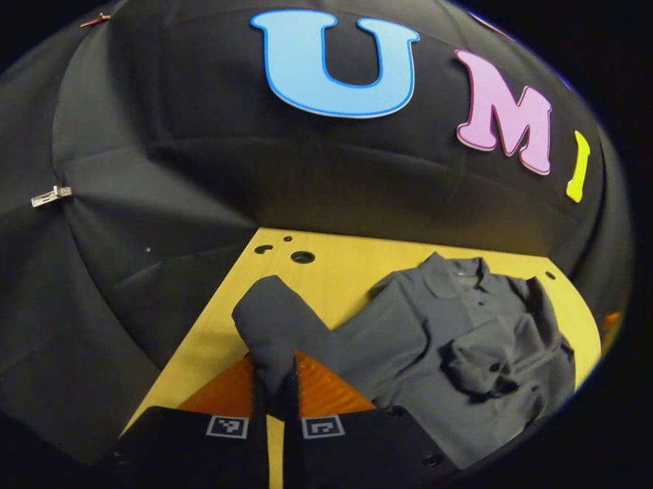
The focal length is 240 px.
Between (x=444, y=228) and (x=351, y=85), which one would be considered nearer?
(x=351, y=85)

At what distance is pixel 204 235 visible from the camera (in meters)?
0.543

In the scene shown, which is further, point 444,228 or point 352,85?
point 444,228

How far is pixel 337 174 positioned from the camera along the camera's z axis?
0.490 metres

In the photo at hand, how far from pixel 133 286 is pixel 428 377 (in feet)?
2.187

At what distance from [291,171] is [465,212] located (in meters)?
0.452

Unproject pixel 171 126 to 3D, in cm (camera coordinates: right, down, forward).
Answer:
(-31.0, -29.6, 36.4)

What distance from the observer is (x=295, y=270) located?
48.7 centimetres

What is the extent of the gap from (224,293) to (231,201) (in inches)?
10.54

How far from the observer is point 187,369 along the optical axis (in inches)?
9.41

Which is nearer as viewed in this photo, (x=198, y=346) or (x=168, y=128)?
(x=198, y=346)

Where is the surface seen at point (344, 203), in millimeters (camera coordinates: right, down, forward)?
(45, -109, 548)

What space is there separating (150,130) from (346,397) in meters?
0.599

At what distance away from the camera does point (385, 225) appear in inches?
23.31

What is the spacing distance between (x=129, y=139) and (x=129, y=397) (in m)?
0.820

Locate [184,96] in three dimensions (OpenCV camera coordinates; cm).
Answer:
(-26.3, -35.0, 32.5)

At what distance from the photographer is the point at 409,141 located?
0.427 meters

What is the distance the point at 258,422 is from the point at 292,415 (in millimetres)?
14

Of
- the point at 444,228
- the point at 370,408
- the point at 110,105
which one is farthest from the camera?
the point at 444,228

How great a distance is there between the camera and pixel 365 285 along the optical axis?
45.9cm

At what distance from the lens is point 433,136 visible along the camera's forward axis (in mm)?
415

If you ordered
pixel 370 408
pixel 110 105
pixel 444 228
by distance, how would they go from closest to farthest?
pixel 370 408, pixel 110 105, pixel 444 228

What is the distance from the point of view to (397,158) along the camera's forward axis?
45.7cm
